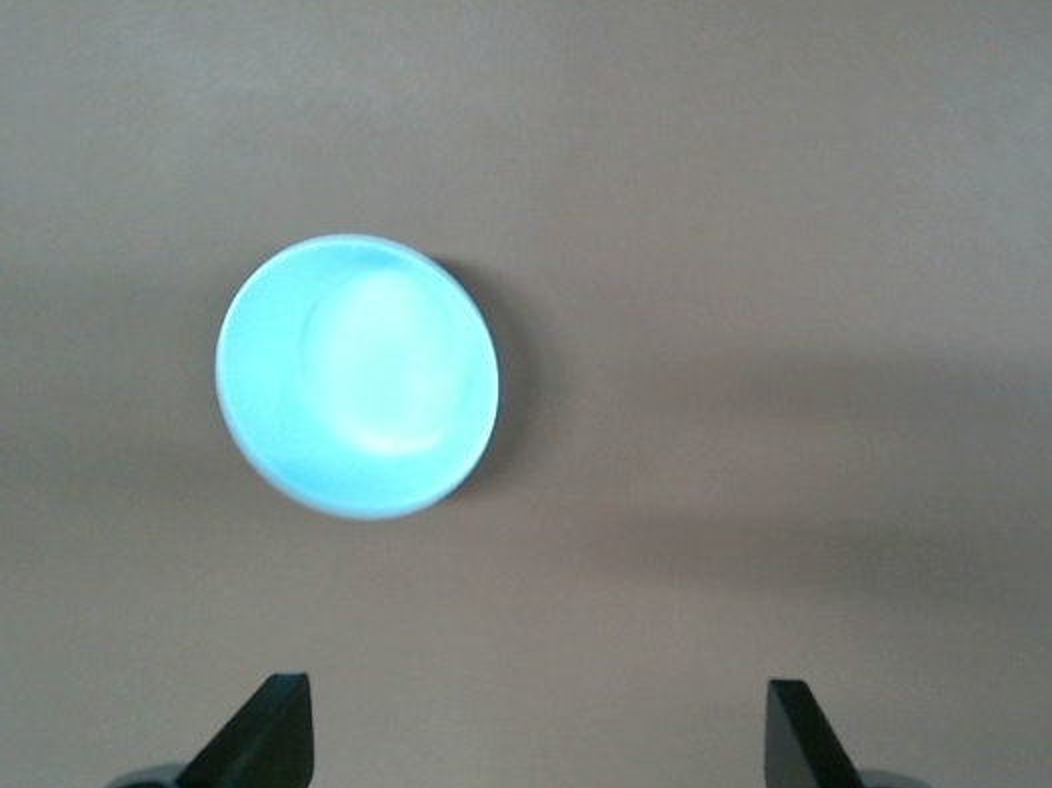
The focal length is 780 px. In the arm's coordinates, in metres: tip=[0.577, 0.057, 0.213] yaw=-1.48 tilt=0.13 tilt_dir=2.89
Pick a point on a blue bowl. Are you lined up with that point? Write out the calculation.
Blue bowl: pixel (355, 361)
Where the gripper would land: (588, 436)
Error right in the picture ≈ -0.108 m
Error up in the picture ≈ 0.038 m
Picture right, in the arm's axes = (cos(yaw), sin(yaw)) = (cos(-1.48), sin(-1.48)) = (0.091, -0.996)
Picture up, in the arm's axes = (-sin(yaw), cos(yaw)) = (0.996, 0.091)
Move = error right × picture right + error up × picture up = -0.108 × (0.091, -0.996) + 0.038 × (0.996, 0.091) = (0.028, 0.111) m
New position = tip + move = (0.577, 0.057) + (0.028, 0.111) = (0.605, 0.168) m
Distance to move = √(0.028² + 0.111²) = 0.114 m
Lined up (within 0.02 m)? 0.114 ≥ 0.02, so no
